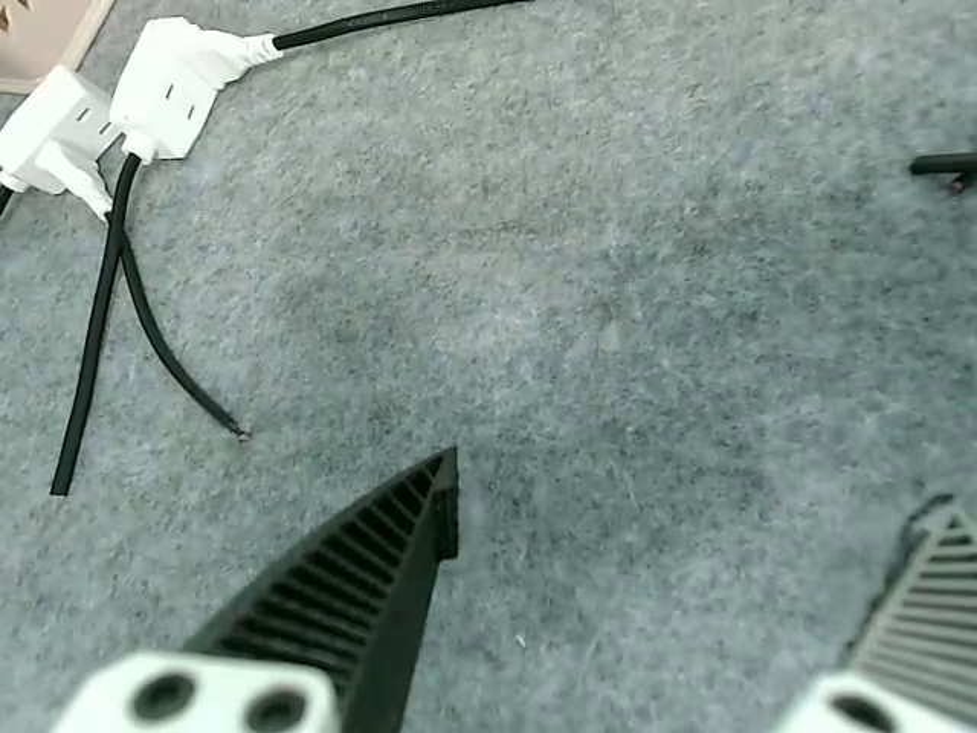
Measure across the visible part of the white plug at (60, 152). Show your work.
True size ≈ 5.0 cm
Endpoints: (48, 193), (83, 79)
Size in pixels = √((83 − 48)² + (193 − 79)²) = 119 px
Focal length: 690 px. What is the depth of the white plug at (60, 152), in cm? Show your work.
Distance from the camera = focal length × true size ÷ size in pixels = 690 × 5.0 ÷ 119 = 29.0 cm
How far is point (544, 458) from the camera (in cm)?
17.8
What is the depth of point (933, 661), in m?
0.078
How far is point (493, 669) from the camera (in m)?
0.164
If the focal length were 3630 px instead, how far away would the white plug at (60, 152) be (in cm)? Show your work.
Distance from the camera = focal length × true size ÷ size in pixels = 3630 × 5.0 ÷ 119 = 152.5 cm
